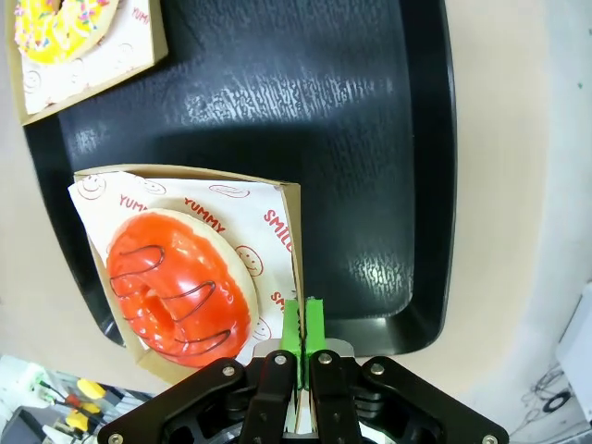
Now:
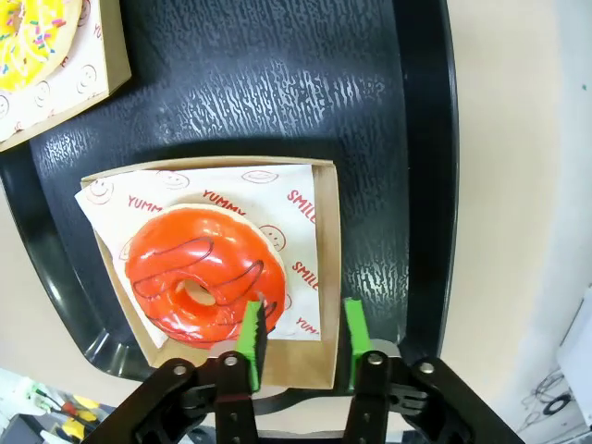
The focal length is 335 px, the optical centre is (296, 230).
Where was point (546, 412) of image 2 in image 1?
[546, 409]
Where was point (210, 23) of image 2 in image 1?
[241, 8]
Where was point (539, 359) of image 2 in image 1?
[538, 355]
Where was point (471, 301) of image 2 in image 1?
[473, 264]
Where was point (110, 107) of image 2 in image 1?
[145, 81]
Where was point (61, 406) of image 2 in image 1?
[65, 398]
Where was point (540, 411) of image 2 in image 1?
[540, 408]
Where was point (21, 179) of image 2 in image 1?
[49, 151]
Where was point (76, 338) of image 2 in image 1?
[94, 309]
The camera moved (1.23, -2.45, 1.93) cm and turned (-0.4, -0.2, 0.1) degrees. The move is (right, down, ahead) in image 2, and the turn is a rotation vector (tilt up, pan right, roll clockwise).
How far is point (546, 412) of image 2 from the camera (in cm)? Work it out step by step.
Same point in image 1: (546, 409)
Lens distortion: too large to triangulate
Estimated depth ~ 155.3 cm
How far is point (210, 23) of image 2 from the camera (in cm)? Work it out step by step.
Same point in image 1: (241, 8)
Lens distortion: too large to triangulate
Estimated depth ~ 14.3 cm
